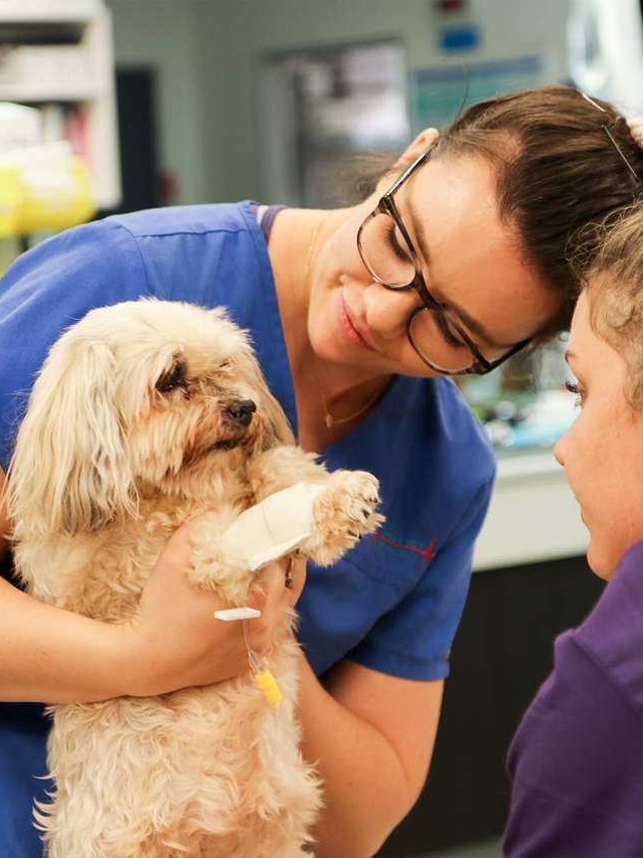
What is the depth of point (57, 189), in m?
3.430
